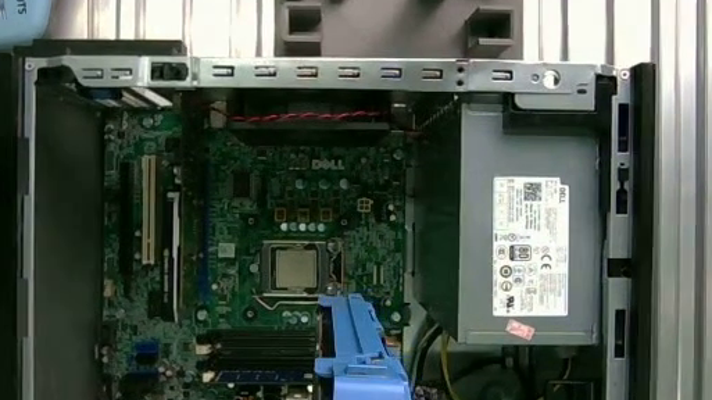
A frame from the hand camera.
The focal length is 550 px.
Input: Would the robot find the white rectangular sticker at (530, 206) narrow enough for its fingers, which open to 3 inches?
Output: Yes.
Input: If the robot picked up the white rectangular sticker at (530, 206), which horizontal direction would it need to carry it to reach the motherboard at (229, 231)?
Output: Left.
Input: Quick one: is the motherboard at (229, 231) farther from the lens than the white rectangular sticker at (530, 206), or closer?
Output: Farther.
